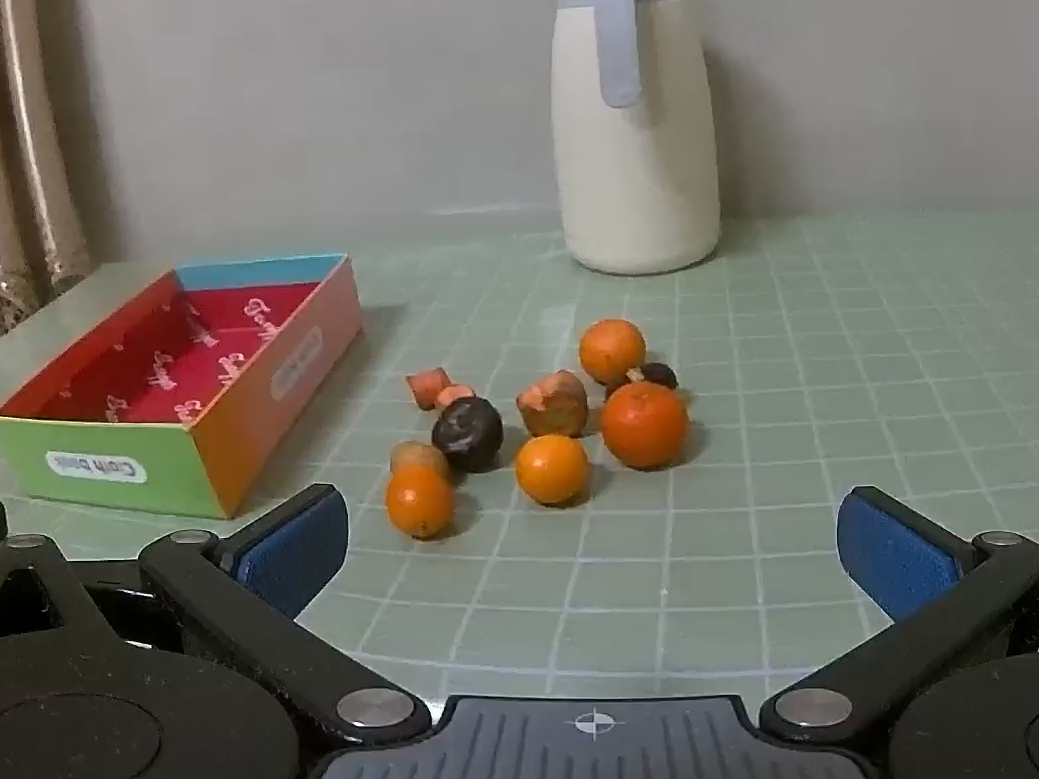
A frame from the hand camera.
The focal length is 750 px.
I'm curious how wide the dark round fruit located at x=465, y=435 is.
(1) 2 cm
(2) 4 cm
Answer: 2
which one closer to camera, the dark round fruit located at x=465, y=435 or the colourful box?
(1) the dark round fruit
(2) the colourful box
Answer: 1
